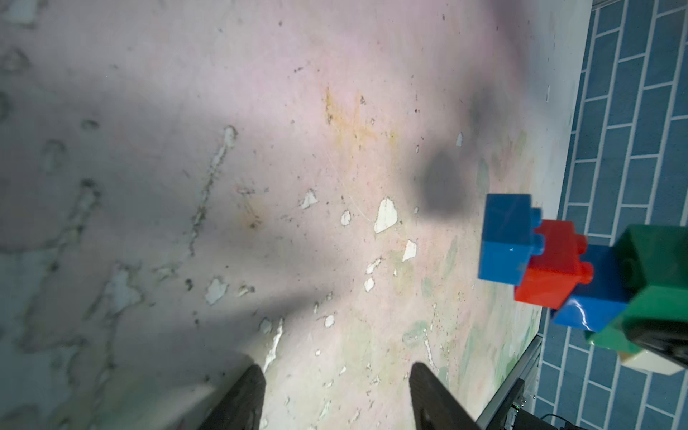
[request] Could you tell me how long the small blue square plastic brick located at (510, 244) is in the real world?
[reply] 4.4 cm
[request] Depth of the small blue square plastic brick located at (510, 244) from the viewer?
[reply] 11.3 cm
